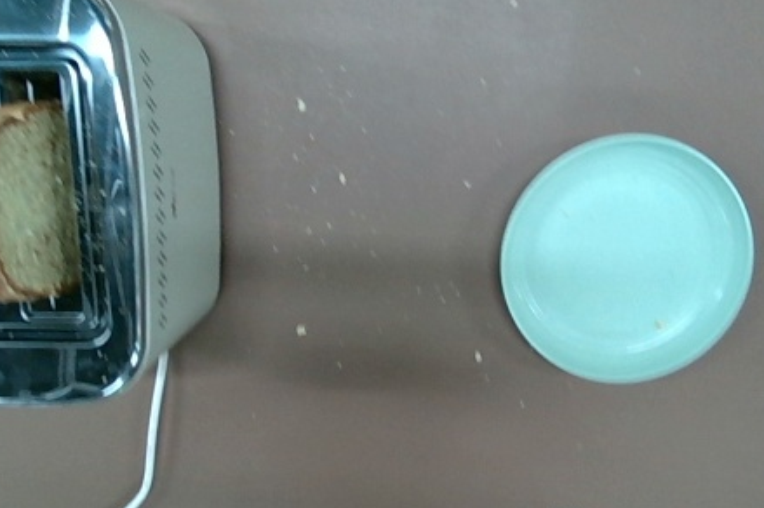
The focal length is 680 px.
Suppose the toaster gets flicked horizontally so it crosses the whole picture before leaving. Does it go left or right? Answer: right
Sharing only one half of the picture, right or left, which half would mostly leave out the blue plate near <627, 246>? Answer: left
